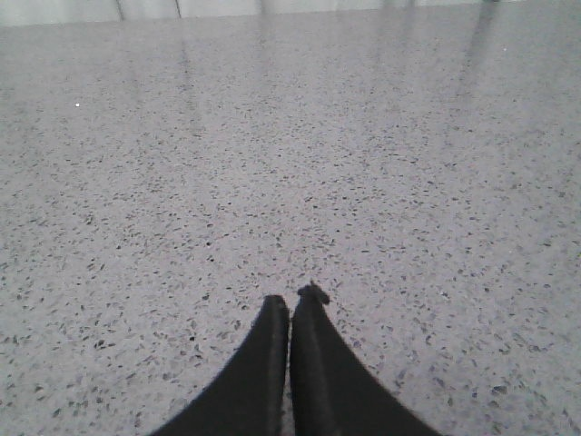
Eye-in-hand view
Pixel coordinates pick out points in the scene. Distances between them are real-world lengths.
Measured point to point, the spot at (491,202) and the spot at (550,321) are 7 centimeters apart.
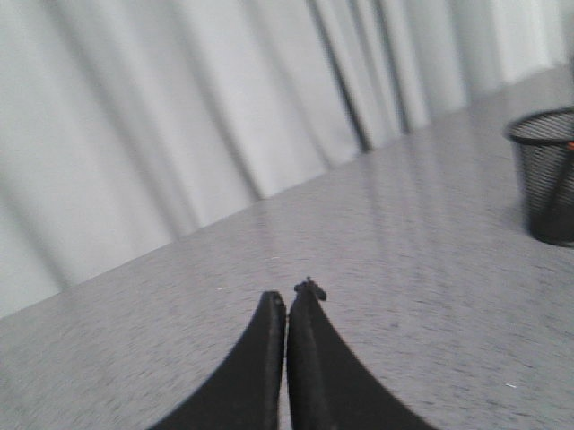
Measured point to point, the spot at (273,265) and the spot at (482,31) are 70 centimeters apart.
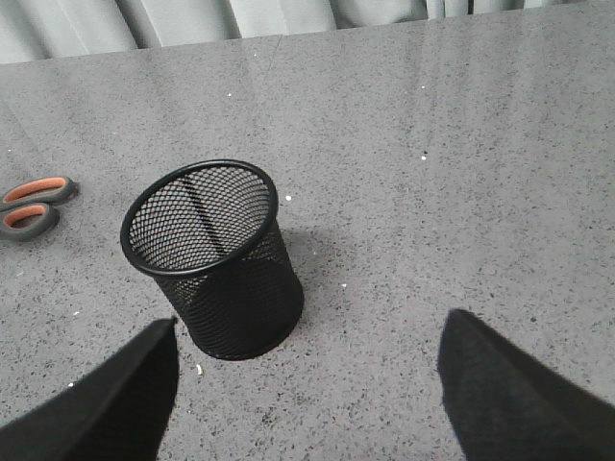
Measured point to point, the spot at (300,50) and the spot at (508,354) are 55 centimeters apart.
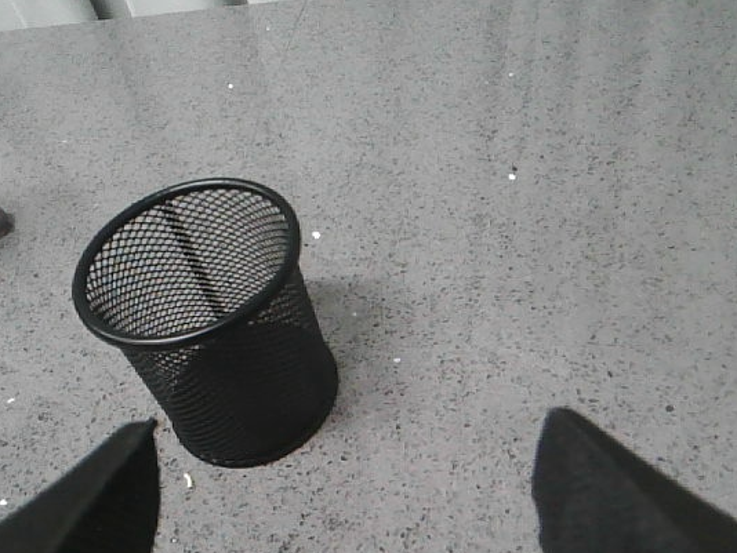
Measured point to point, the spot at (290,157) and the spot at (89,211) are 14 centimeters apart.
